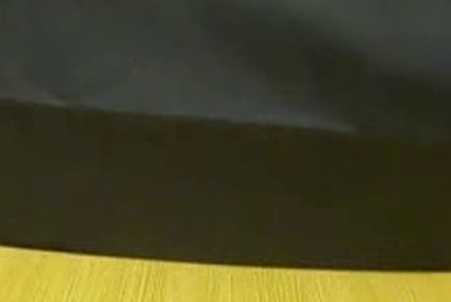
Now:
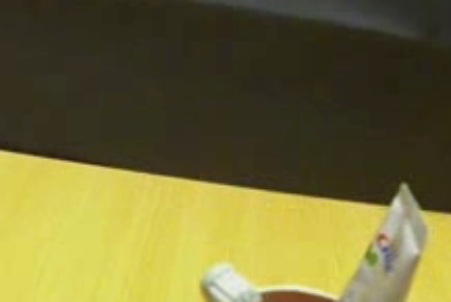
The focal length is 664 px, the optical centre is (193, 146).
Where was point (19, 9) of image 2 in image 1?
[12, 126]
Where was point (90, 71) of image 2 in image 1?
[77, 175]
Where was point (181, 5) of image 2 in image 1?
[150, 116]
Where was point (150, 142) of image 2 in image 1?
[134, 231]
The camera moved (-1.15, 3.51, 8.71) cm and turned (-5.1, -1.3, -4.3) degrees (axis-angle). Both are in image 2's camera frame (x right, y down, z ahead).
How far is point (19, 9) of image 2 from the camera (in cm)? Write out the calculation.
In image 1: (12, 126)
Lens distortion: too large to triangulate
Depth ≈ 48.2 cm
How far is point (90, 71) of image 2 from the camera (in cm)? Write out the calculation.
In image 1: (77, 175)
Lens distortion: too large to triangulate
Depth ≈ 50.4 cm
